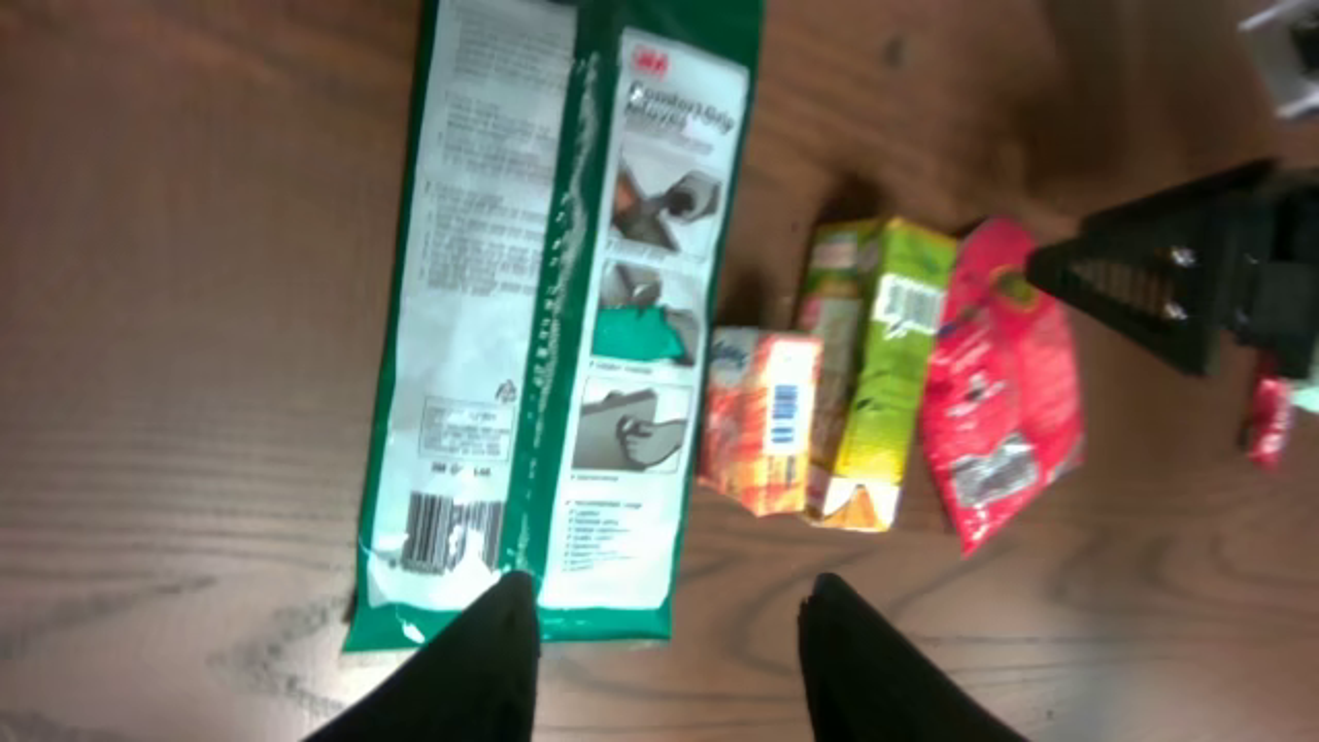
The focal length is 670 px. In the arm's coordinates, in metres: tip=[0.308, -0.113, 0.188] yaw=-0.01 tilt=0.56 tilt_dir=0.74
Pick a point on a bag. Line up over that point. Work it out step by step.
Bag: at (584, 95)
Where the gripper would land: (468, 419)
Offset right in the image ≈ 0.047 m
Offset up in the image ≈ 0.126 m
Image right, in the arm's axes = (cos(yaw), sin(yaw)) = (cos(-0.01), sin(-0.01)) = (1.000, -0.010)
Image up, in the arm's axes = (-sin(yaw), cos(yaw)) = (0.010, 1.000)
Move = offset right × image right + offset up × image up = 0.047 × (1.000, -0.010) + 0.126 × (0.010, 1.000) = (0.048, 0.126) m
Target = tip + move = (0.308, -0.113) + (0.048, 0.126) = (0.356, 0.013) m
Distance to move = √(0.048² + 0.126²) = 0.135 m
Already lined up (within 0.02 m)? 0.135 ≥ 0.02, so no
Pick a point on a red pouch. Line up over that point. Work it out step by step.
Red pouch: at (1000, 409)
Where the gripper would land: (468, 419)
Offset right in the image ≈ 0.280 m
Offset up in the image ≈ -0.009 m
Image right, in the arm's axes = (cos(yaw), sin(yaw)) = (cos(-0.01), sin(-0.01)) = (1.000, -0.010)
Image up, in the arm's axes = (-sin(yaw), cos(yaw)) = (0.010, 1.000)
Move = offset right × image right + offset up × image up = 0.280 × (1.000, -0.010) + (-0.009) × (0.010, 1.000) = (0.280, -0.012) m
Target = tip + move = (0.308, -0.113) + (0.280, -0.012) = (0.588, -0.125) m
Distance to move = √(0.280² + (-0.012)²) = 0.280 m
Already lined up (within 0.02 m)? 0.280 ≥ 0.02, so no
